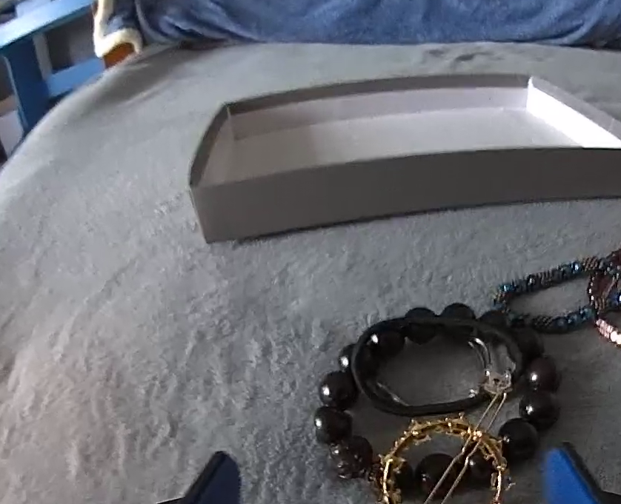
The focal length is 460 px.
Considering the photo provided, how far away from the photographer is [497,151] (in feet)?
0.767

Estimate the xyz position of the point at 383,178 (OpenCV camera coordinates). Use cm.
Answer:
(3.8, -4.0, 24.3)

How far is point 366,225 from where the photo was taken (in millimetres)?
251

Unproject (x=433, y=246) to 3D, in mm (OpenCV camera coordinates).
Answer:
(63, -4, 229)

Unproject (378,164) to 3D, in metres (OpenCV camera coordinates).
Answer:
(0.035, -0.047, 0.239)

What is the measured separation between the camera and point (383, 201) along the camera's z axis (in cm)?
24.8

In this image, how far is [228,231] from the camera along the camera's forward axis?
10.13 inches

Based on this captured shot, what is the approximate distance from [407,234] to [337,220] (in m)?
0.040

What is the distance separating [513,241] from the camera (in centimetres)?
22.3

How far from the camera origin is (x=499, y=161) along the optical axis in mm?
237

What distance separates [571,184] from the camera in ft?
0.787

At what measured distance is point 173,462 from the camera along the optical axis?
0.530 feet

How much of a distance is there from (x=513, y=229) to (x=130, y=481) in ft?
0.733

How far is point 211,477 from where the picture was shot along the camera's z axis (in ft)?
0.298
